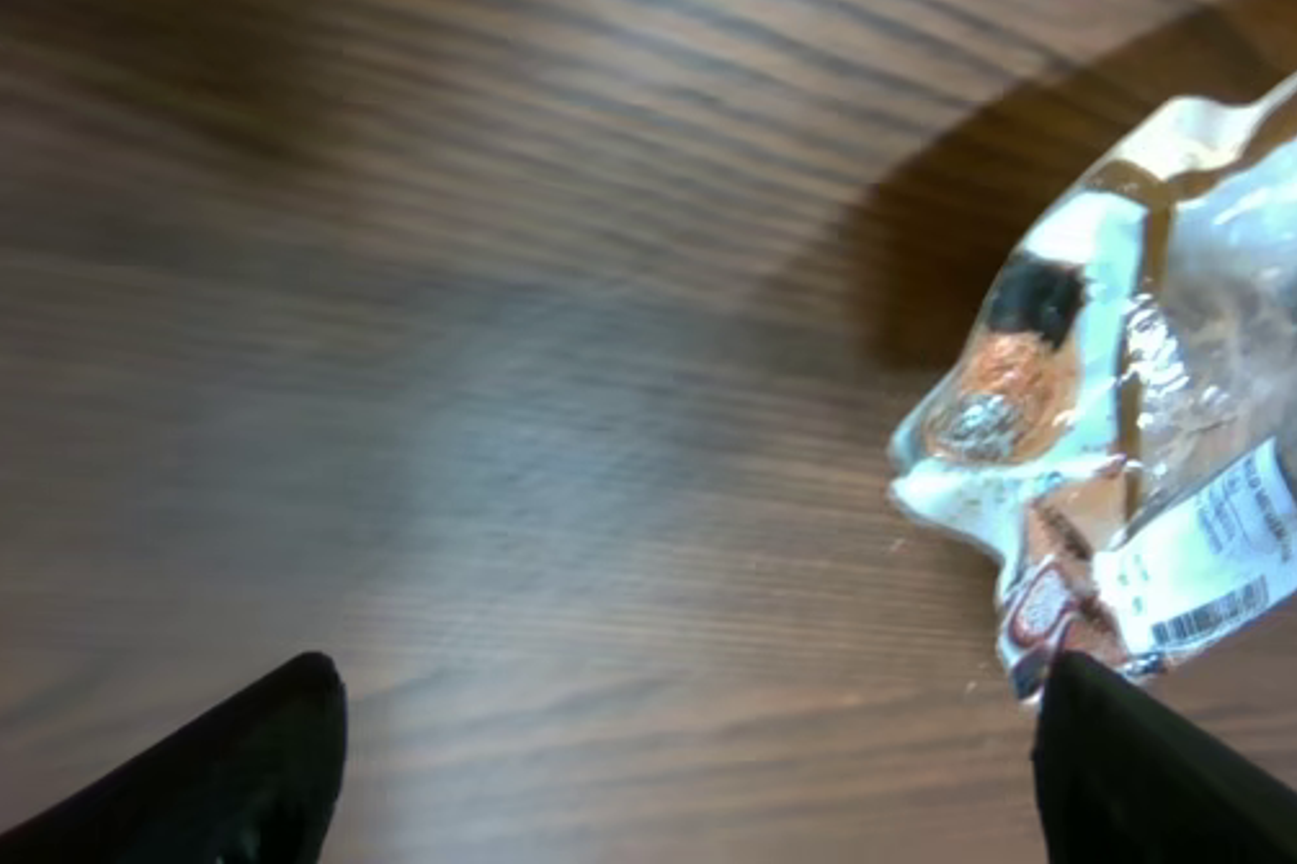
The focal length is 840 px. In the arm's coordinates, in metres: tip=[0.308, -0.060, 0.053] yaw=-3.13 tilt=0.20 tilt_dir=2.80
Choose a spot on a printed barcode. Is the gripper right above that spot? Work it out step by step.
Printed barcode: at (1236, 604)
Spot straight below the gripper: (605, 415)
Gap right in the picture: about 0.125 m
Gap up in the picture: about -0.041 m
Picture right, in the arm's axes = (cos(yaw), sin(yaw)) = (cos(-3.13), sin(-3.13)) = (-1.000, -0.012)
Picture up, in the arm's axes = (-sin(yaw), cos(yaw)) = (0.012, -1.000)
Move = gap right * picture right + gap up * picture up = 0.125 * (-1.000, -0.012) + (-0.041) * (0.012, -1.000) = (-0.125, 0.040) m
New position = tip + move = (0.308, -0.060) + (-0.125, 0.040) = (0.183, -0.020) m
Length of the move = sqrt((-0.125)^2 + 0.040^2) = 0.131 m
Lined up (within 0.02 m)? 0.131 >= 0.02, so no
